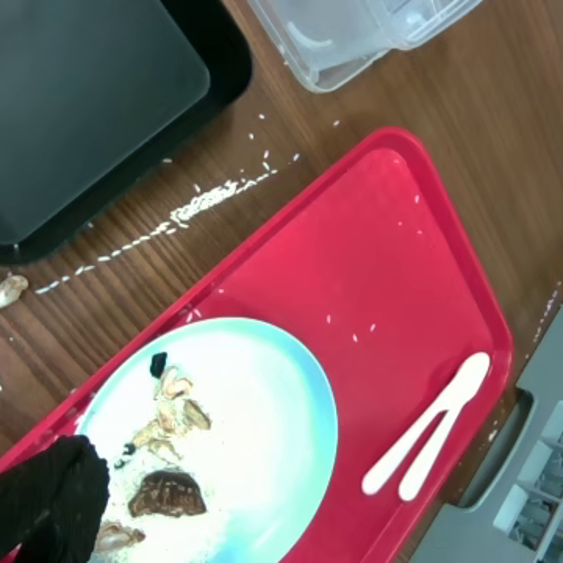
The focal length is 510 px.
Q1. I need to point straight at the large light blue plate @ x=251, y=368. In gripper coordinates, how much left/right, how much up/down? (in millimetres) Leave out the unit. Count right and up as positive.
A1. [-65, -132]

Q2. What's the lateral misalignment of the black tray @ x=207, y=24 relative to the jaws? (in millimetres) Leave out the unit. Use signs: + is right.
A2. -83

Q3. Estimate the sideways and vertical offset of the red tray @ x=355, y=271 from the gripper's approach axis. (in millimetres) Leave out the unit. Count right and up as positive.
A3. [7, -99]

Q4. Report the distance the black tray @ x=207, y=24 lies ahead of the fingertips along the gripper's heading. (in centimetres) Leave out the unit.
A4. 26.5

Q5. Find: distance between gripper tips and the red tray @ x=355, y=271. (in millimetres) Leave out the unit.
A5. 316

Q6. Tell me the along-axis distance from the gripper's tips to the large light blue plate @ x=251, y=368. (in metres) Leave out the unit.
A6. 0.213

